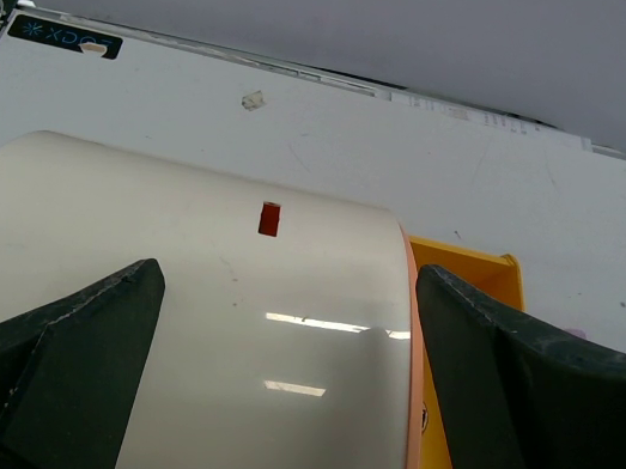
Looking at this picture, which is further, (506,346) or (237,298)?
(237,298)

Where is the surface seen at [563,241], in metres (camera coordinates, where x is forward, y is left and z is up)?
(0.547, -0.289, -0.007)

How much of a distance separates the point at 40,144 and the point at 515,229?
0.492 meters

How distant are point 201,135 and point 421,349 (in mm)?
382

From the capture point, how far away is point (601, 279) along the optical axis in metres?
0.536

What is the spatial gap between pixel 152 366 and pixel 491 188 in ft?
1.635

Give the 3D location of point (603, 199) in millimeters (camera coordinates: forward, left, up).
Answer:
(598, -369, 45)

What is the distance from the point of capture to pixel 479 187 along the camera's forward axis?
1.804 ft

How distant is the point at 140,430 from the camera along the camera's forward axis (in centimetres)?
13.2

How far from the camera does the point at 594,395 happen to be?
0.201 ft

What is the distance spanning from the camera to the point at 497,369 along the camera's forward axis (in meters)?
0.091

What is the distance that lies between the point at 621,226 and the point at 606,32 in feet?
0.758

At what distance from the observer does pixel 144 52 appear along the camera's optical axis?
509mm

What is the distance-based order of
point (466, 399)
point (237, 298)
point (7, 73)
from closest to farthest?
point (466, 399) → point (237, 298) → point (7, 73)

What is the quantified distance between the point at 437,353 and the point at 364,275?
4.8 centimetres

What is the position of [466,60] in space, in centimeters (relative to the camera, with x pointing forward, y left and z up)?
(56.9, -18.7, 21.3)

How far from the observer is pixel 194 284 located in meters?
0.155

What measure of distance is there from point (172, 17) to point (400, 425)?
526 mm

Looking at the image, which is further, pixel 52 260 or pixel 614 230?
pixel 614 230

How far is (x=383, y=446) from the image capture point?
143 mm

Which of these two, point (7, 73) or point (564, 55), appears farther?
point (564, 55)

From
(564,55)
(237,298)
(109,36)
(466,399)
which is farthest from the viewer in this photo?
(564,55)

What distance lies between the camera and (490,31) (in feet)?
1.747
